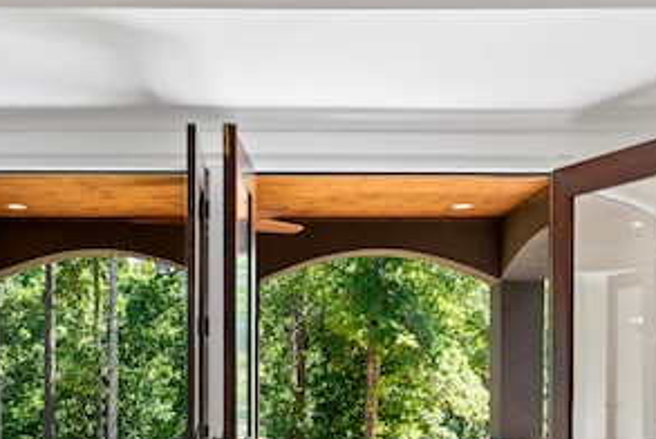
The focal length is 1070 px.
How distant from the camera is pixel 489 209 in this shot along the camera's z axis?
9442mm

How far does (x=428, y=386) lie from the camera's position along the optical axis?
15.8m

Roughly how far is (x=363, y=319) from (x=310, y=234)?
215 inches

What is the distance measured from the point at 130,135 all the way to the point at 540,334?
5.37m

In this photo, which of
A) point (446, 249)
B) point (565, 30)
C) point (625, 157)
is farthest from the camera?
point (446, 249)

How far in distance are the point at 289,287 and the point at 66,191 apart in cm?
830

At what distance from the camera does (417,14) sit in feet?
14.6

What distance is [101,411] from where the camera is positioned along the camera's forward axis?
649 inches

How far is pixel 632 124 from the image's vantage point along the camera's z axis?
6.22 metres

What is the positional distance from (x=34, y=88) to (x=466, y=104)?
2.30 meters

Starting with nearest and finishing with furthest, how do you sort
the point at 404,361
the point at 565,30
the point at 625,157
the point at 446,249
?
the point at 565,30 < the point at 625,157 < the point at 446,249 < the point at 404,361

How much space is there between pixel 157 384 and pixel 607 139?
39.5ft

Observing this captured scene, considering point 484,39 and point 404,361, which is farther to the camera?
point 404,361

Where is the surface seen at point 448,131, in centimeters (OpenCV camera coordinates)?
(67, -49, 621)

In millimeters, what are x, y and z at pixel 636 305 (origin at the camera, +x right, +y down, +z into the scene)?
(1545, 441, 5550)

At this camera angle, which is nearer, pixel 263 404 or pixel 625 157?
pixel 625 157

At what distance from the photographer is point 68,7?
4271mm

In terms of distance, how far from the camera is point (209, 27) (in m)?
4.58

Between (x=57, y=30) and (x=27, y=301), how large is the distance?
12.9 m

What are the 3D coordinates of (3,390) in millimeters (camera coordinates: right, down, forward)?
(-5181, 2725, 16582)

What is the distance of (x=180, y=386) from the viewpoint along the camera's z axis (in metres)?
17.2

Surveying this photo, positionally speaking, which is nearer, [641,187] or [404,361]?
[641,187]

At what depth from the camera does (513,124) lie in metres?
6.20
